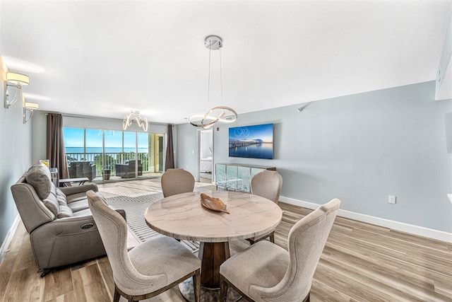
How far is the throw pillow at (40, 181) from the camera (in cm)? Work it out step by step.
Edges: (31, 166), (50, 191)
Real size ≈ 34.3 cm
Size in the image = √((50 − 31)² + (191 − 166)²) = 31 px
Focal length ≈ 200 px
Depth = focal length × real size / size in the image = 200 × 34.3 / 31 = 221.3 cm
